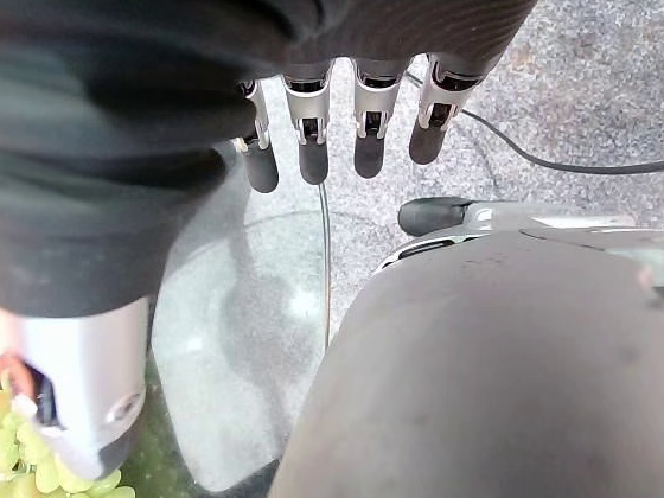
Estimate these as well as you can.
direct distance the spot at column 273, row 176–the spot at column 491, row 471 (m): 0.15
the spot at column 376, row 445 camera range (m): 0.08
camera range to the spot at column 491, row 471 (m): 0.07
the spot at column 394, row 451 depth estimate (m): 0.07
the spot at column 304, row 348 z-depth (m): 0.71
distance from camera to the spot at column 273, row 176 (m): 0.18
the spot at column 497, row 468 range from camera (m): 0.07
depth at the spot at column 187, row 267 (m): 0.75
